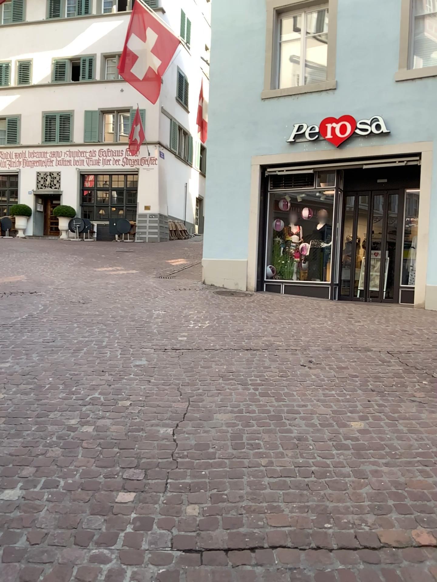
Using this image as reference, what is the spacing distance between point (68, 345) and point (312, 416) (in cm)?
262

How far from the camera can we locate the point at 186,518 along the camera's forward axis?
224 cm

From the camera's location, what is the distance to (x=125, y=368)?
4.25 m

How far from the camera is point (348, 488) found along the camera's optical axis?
8.14 feet

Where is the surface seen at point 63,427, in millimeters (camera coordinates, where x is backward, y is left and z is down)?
(-3104, 1000, 888)

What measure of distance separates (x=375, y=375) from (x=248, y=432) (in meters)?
1.57

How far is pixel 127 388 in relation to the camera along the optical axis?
378 centimetres

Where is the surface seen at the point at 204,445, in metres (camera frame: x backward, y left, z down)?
(-2.92, 0.09, 0.95)

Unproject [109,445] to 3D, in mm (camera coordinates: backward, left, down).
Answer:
(-2885, 658, 934)

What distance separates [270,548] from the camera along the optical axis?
6.72ft

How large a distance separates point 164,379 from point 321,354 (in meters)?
1.64

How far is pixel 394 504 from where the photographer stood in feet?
7.70

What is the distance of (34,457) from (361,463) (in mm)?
1854

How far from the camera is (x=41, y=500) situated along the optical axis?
234 cm

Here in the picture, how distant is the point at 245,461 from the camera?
2748 millimetres

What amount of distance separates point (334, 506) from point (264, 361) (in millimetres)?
2261

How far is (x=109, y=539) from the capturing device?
2.09 metres
